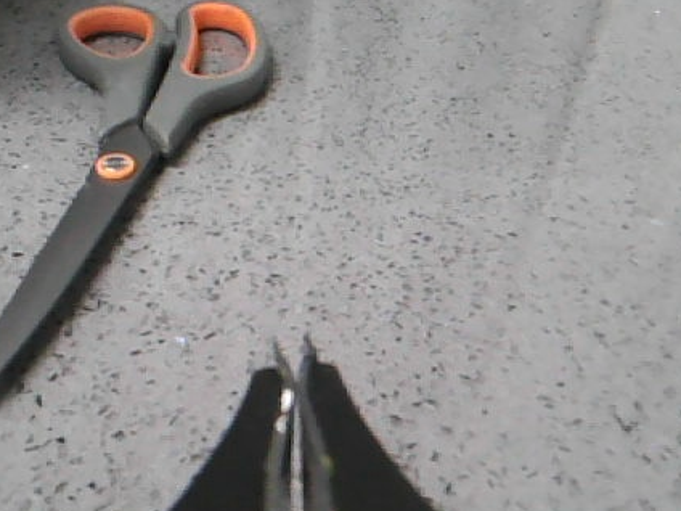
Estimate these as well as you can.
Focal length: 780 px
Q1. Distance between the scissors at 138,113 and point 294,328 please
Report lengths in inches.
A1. 3.8

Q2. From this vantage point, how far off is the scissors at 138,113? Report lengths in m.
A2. 0.241

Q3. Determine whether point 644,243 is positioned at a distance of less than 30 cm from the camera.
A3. yes

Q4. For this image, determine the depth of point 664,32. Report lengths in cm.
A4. 34.2

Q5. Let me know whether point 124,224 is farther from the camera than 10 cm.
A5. yes

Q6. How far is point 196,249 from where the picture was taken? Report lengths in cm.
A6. 20.6

